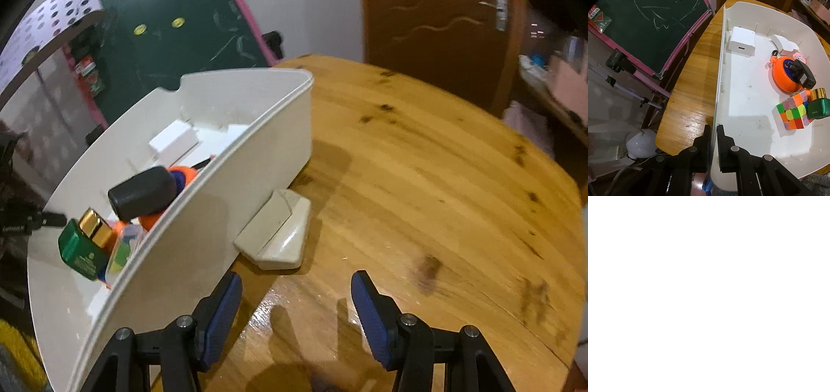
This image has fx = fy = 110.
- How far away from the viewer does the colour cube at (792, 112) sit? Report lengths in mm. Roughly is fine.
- Seen from the camera, the colour cube at (792, 112) lies at a depth of 130 millimeters.
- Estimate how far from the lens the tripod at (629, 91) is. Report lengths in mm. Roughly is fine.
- The camera is separated from the tripod at (629, 91) by 327 millimeters.
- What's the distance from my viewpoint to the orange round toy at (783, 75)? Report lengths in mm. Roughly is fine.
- The distance between the lens and the orange round toy at (783, 75) is 155 millimeters.
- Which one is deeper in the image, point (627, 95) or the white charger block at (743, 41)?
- Between point (627, 95) and the white charger block at (743, 41), the one that lies farther from the camera is point (627, 95).
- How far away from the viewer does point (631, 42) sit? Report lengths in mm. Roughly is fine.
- From the look of it, point (631, 42) is 231 millimeters from the camera.
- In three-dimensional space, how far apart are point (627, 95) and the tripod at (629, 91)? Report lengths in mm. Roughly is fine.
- Measured in 3D, the distance from point (627, 95) to the tripod at (629, 91) is 294 millimeters.
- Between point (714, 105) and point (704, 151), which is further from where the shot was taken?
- Comparing point (714, 105) and point (704, 151), the more distant object is point (714, 105).
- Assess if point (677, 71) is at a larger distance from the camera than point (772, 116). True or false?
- True
